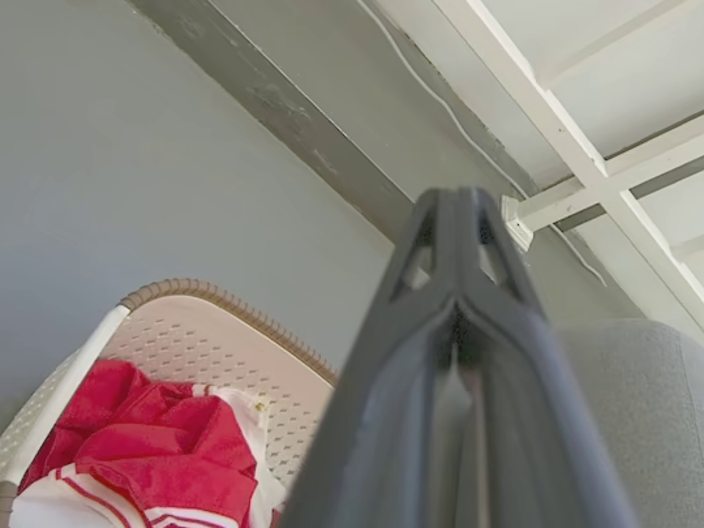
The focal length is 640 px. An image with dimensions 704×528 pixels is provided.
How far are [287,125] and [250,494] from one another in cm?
42.6

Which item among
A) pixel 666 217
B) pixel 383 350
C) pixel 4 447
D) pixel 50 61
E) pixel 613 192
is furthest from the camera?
pixel 666 217

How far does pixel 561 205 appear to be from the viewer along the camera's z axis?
950 millimetres

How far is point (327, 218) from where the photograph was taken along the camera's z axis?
804mm

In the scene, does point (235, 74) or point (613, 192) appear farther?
point (613, 192)

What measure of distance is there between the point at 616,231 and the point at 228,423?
2.995 ft

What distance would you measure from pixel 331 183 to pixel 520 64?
0.955 ft

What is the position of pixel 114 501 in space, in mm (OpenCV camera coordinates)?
(-149, 149, 445)

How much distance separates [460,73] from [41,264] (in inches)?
29.05

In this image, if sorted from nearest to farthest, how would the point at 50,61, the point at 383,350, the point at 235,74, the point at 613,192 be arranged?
the point at 383,350, the point at 50,61, the point at 235,74, the point at 613,192

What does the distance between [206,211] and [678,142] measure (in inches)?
24.86

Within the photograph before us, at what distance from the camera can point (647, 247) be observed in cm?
96.2

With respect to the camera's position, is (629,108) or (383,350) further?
(629,108)

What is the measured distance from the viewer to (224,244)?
2.220 feet

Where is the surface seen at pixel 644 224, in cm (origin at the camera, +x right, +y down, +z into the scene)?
(44.9, -5.7, 93.5)

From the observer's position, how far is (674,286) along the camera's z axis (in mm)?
1009

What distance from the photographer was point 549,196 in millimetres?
962

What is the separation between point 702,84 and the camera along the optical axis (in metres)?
0.86

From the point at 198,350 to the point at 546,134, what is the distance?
56.4 cm

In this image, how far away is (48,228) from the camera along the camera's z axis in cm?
55.2

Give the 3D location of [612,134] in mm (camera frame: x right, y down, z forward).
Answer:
(413, -203, 957)

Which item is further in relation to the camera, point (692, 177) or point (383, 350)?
point (692, 177)

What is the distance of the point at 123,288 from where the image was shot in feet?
1.91
